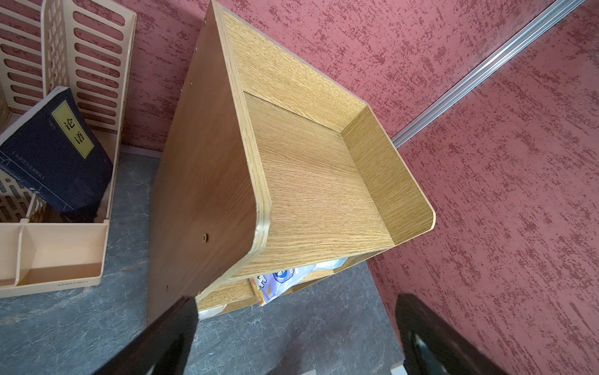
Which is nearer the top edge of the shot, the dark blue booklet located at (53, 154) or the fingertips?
The dark blue booklet located at (53, 154).
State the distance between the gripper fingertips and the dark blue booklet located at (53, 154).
0.418 m.
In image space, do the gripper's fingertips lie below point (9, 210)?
Yes.
